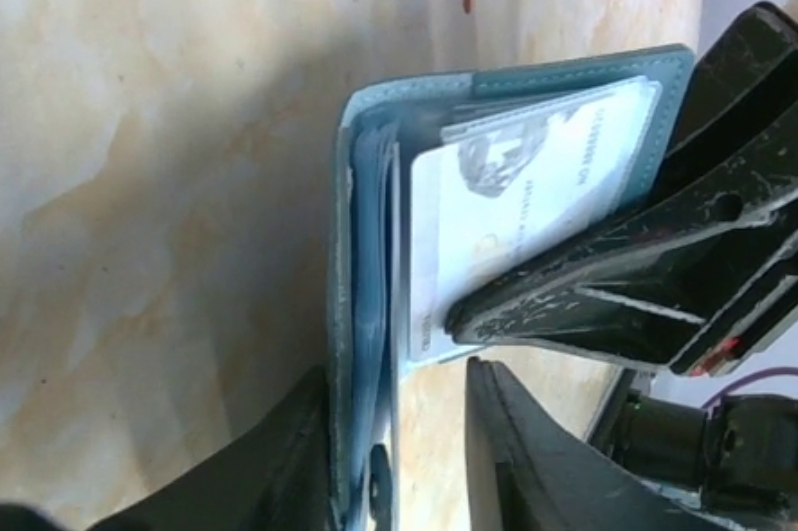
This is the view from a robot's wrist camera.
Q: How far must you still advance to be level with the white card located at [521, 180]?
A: 2.0 inches
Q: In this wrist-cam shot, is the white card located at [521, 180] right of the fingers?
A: yes
